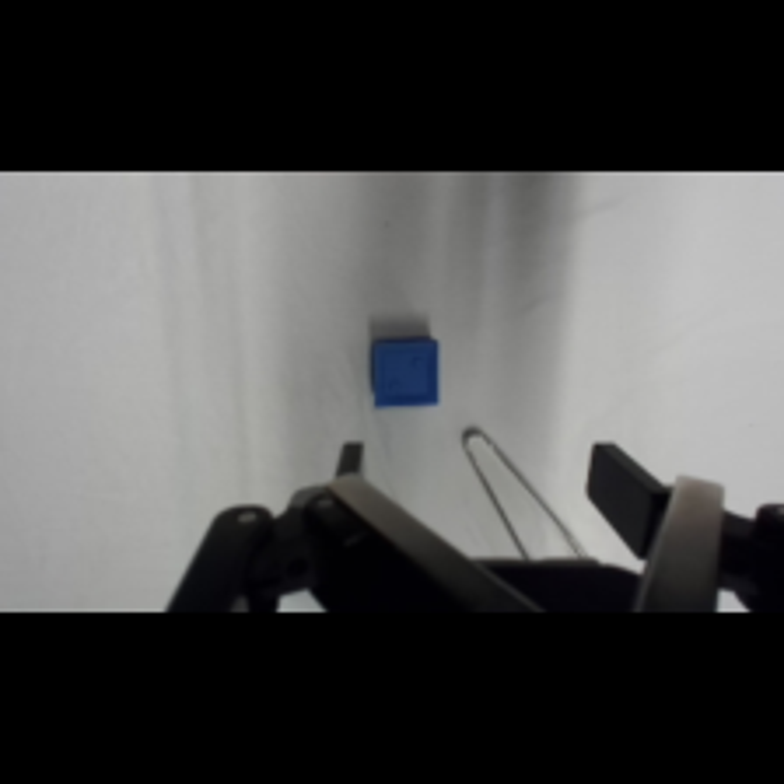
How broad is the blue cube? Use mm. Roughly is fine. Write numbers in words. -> fifty-five millimetres
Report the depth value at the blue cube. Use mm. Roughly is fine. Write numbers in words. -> three hundred sixty-seven millimetres
